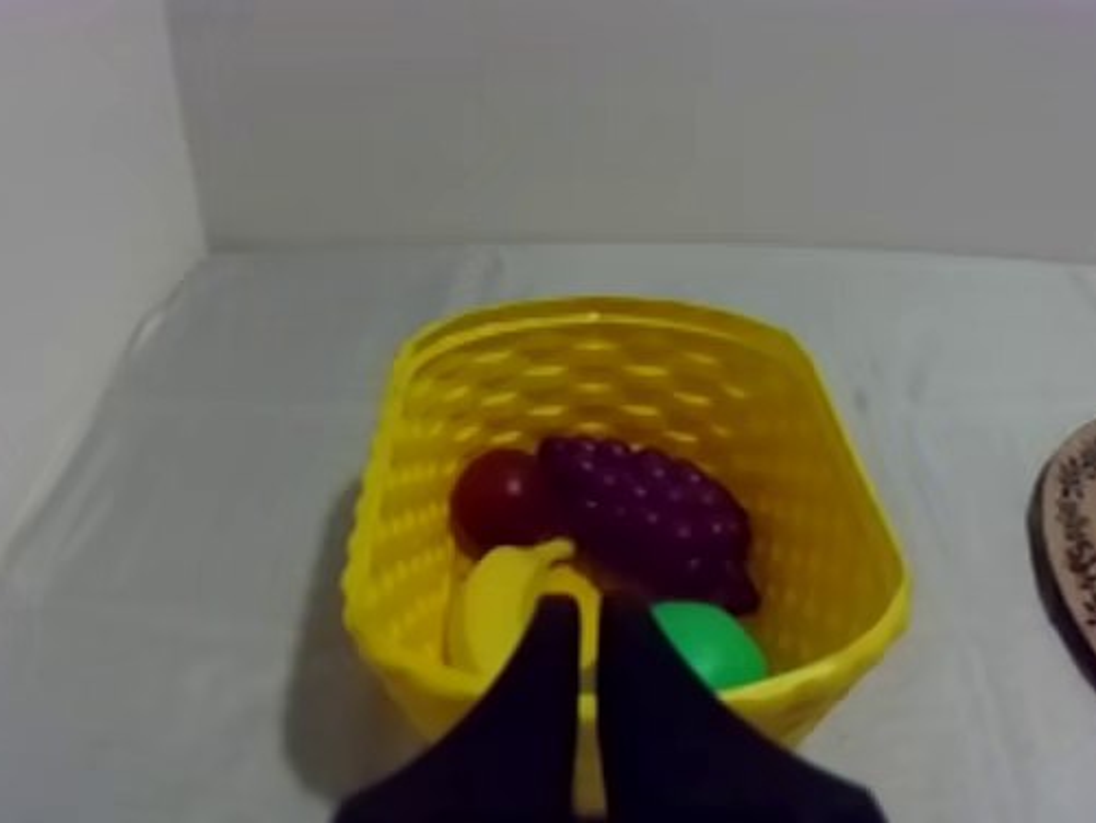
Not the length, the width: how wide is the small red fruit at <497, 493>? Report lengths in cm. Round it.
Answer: It measures about 5 cm.
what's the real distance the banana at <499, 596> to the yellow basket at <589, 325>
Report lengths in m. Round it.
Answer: ~0.14 m
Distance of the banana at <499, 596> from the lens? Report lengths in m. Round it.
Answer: Maybe 0.35 m.
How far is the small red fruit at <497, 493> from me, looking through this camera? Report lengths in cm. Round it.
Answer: Its depth is about 39 cm.
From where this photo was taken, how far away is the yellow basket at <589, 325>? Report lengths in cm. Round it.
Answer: Somewhere near 41 cm.
